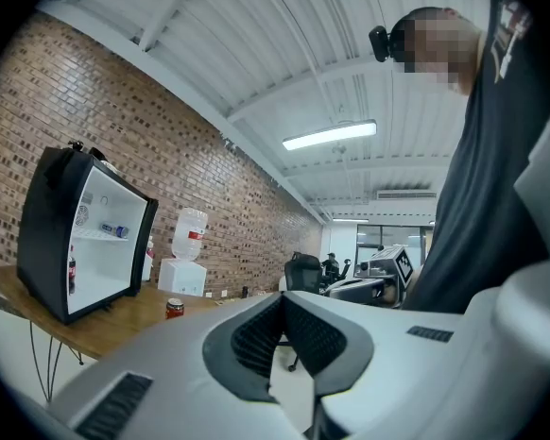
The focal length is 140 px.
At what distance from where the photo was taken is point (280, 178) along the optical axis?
2950 mm

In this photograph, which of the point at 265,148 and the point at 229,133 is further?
the point at 265,148

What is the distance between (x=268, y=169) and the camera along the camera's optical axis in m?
2.618

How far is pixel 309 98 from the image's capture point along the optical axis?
1.451 meters

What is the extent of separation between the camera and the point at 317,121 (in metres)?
1.769

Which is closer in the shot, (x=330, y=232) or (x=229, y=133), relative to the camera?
(x=229, y=133)

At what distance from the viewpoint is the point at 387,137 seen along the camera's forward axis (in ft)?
5.392

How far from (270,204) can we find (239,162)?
0.997 meters

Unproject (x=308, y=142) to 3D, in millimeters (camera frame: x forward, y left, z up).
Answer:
(1670, -427, 1004)

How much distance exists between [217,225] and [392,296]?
183.6 cm

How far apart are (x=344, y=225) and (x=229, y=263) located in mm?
4145

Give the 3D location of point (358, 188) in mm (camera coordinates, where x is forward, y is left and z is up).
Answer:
(3244, -2106, 801)

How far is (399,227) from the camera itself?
4112mm

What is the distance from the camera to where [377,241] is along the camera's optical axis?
14.158 feet

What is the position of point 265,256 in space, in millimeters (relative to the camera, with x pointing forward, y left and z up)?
(2605, 185, -678)

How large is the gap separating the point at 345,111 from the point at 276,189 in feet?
5.982

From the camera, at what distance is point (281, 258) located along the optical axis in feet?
10.093

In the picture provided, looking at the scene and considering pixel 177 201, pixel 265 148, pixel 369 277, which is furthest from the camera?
pixel 265 148

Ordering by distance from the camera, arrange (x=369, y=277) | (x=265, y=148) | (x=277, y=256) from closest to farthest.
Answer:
(x=369, y=277), (x=265, y=148), (x=277, y=256)

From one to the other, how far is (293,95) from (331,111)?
533 mm

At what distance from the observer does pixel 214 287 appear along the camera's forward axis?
1.706m

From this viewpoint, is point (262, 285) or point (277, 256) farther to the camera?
point (277, 256)

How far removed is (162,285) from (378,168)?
3329mm
